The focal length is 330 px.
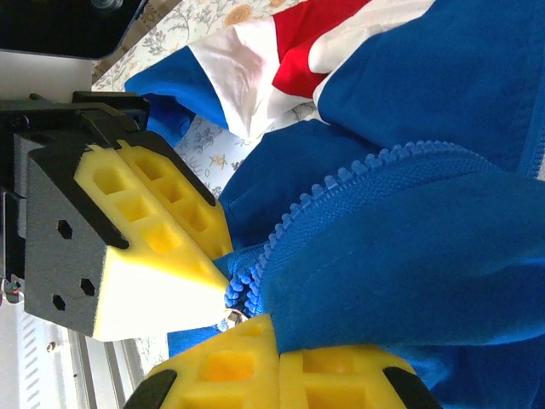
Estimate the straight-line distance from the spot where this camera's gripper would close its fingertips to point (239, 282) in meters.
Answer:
0.018

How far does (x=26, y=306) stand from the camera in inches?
4.25

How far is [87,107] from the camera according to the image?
0.386 ft

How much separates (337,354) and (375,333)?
1.2 cm

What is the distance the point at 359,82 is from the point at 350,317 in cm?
20.6

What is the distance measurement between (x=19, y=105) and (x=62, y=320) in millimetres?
67

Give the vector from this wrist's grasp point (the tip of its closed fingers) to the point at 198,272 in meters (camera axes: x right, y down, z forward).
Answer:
(-0.024, -0.016, 0.005)

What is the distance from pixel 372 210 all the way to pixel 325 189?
0.037 ft

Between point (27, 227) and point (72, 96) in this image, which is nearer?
point (27, 227)

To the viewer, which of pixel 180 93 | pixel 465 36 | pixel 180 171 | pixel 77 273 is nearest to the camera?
pixel 77 273

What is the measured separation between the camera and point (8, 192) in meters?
0.102

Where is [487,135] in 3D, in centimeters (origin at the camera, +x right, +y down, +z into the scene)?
(12.1, -3.9, 18.7)

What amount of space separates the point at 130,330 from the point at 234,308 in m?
0.031

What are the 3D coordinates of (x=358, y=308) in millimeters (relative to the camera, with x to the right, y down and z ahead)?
(16, 20, 63)

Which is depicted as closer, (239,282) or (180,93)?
(239,282)

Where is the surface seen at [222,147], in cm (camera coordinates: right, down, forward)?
(-5.2, -5.6, 33.0)

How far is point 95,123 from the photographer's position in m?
0.112

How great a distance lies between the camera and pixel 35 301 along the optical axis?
0.105 m

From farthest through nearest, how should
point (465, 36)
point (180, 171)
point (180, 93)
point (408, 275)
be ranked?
point (180, 93), point (465, 36), point (180, 171), point (408, 275)

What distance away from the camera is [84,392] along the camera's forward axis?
28.5 centimetres

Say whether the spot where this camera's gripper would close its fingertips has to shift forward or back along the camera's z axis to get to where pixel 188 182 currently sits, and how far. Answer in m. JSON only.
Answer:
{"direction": "forward", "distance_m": 0.030}

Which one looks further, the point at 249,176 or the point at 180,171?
the point at 249,176

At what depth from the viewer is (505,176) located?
0.076m

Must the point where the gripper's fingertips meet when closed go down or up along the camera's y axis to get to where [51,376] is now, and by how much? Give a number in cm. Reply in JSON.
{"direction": "down", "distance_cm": 12.6}

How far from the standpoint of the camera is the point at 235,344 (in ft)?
0.240

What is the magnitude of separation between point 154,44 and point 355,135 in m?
0.384

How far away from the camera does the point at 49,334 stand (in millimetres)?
333
